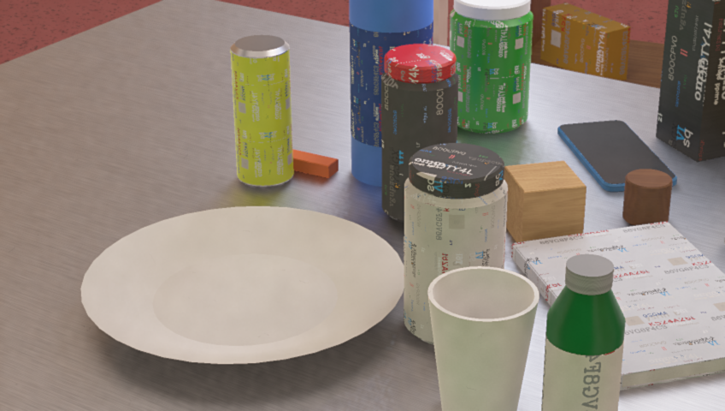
- What distance separates the block at [315, 163] from the camera?
- around 4.2 feet
- Camera distance of the phone at [610, 151]?
- around 4.3 feet
- I'm trying to tell which is farther from the camera, the jar at [450, 221] or the cube at [544, 201].
- the cube
- depth of point [173, 9]
- around 5.7 feet
- Is point [375, 73] at a shallower depth than point [633, 405]? True or false?
- false
- Give the depth of point [417, 326] relative to the camera.
- around 3.3 feet
- Given 2.6 feet, is point [185, 218] nearer the camera than that? True or false?
- false
- Guess how far point [260, 151] is from the lens.
- around 4.1 feet
